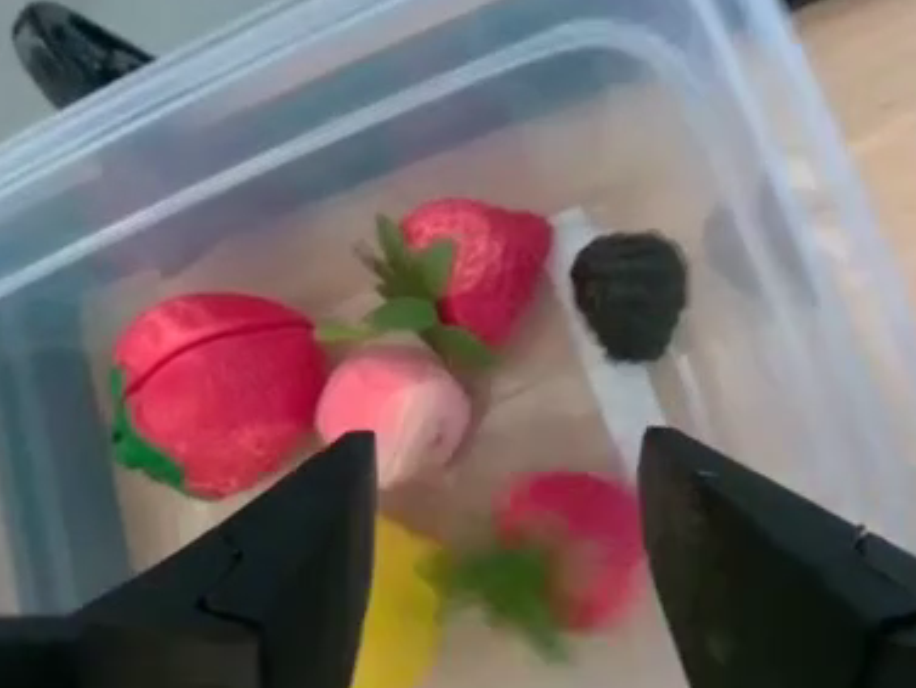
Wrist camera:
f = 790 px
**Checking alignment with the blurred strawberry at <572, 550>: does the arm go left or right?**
right

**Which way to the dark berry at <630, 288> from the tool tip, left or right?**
right

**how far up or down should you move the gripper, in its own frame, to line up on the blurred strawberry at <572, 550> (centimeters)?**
down 4.5 cm

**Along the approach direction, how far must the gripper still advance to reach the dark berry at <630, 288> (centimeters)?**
6.0 cm

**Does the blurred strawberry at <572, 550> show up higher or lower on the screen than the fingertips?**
lower

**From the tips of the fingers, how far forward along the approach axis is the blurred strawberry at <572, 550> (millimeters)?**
45 mm

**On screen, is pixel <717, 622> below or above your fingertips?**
below

